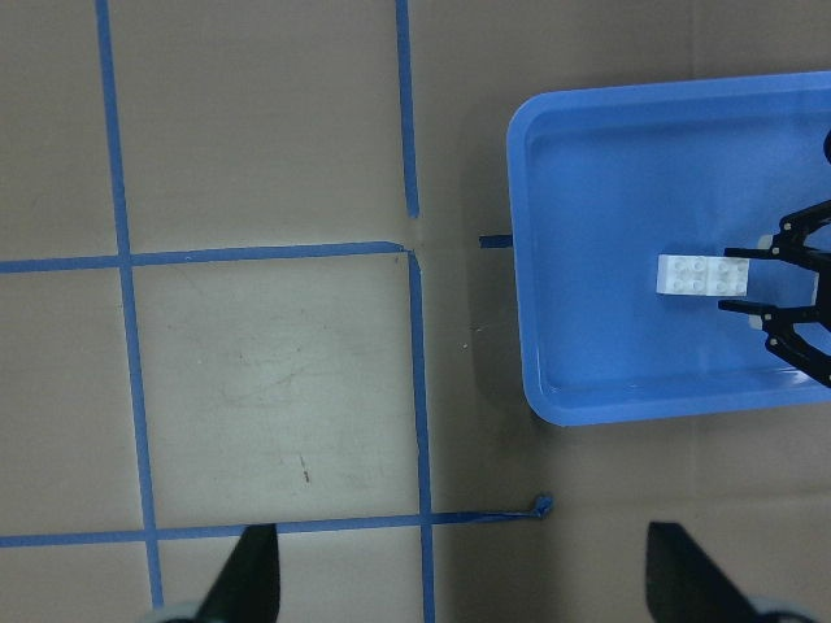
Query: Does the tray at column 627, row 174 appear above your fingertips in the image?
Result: Yes.
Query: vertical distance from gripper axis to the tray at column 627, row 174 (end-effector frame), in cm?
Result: Up by 13.7 centimeters.
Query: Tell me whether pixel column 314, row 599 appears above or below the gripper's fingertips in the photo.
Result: Below.
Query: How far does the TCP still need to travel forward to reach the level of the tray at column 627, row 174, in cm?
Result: 35.9 centimeters.
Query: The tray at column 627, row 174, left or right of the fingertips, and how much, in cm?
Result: Right by 16.3 centimeters.
